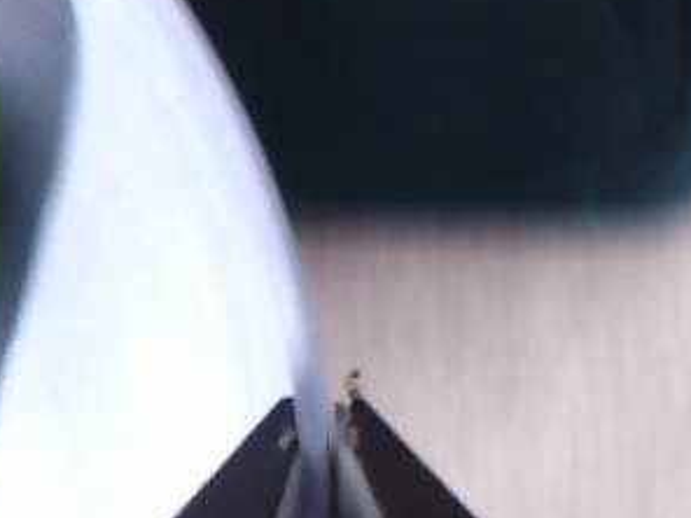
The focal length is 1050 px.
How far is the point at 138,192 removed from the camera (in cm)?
14.9

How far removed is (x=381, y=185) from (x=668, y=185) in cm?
5.9

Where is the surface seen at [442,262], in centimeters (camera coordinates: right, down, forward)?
(2.1, 0.1, 22.7)

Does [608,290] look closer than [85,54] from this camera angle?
No

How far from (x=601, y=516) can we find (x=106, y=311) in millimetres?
120

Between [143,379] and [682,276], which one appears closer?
[143,379]

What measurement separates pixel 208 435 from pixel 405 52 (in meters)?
0.101

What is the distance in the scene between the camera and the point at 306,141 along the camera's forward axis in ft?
0.759

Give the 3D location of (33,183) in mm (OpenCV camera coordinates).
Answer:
(-48, -12, 160)

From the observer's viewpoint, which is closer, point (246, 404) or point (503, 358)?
point (246, 404)

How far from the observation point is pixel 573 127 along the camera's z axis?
207mm

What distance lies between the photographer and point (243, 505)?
0.330 feet

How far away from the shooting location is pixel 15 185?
0.162m

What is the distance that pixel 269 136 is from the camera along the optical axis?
23.5 cm

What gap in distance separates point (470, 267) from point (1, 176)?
0.335 ft

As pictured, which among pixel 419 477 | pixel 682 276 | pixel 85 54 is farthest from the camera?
pixel 682 276

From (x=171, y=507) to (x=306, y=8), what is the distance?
0.378ft

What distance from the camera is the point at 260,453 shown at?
0.112 meters

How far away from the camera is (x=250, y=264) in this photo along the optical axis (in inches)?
5.54

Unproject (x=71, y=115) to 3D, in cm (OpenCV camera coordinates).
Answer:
(-4.0, -2.1, 15.1)

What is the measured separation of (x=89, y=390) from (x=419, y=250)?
0.088 metres

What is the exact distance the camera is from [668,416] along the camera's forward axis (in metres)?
0.214

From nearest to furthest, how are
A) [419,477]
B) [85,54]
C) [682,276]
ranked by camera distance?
[419,477]
[85,54]
[682,276]
